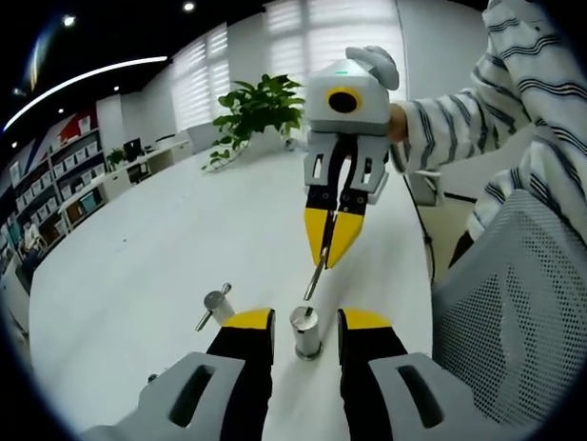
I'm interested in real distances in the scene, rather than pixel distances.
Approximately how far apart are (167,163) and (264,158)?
8.997 ft

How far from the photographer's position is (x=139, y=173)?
2.896 meters

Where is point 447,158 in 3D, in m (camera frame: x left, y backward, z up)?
(-0.215, -0.213, 0.088)

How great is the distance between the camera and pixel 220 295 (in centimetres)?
15.0

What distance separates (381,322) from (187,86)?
13.851 feet

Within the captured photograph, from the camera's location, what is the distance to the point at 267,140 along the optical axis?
79.9 centimetres

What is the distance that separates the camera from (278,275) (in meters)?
0.251

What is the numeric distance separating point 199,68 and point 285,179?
3588 mm

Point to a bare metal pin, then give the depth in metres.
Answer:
(306,333), 0.125 metres

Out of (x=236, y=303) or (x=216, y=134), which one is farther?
(x=216, y=134)

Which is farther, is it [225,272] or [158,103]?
[158,103]

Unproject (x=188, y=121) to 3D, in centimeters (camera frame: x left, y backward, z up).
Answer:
(202.8, -316.2, 189.1)

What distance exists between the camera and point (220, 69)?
2.365 metres

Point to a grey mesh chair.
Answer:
[518,302]

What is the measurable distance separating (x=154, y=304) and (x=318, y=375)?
0.745ft

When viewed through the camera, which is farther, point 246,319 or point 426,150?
point 426,150

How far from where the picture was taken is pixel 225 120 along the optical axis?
2.375ft

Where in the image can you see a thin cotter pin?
(314, 277)

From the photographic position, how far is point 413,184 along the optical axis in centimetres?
115.3

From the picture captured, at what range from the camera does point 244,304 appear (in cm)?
21.6
